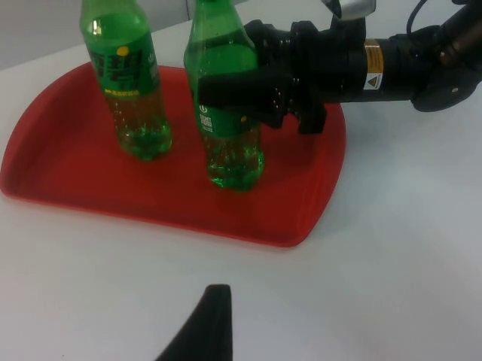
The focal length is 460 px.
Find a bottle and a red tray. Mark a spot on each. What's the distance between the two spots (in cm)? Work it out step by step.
Bottle: at (114, 26), depth ≈ 42.3 cm
Red tray: at (64, 159), depth ≈ 54.8 cm
Offset across the image ≈ 14.7 cm
Depth offset = 54.8 - 42.3 = 12.5 cm
Total distance = √(offset across the image² + depth offset²) = √(14.7² + 12.5²) = 19.3 cm
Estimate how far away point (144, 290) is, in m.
0.44
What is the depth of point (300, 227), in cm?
46.8
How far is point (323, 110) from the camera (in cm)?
40.1
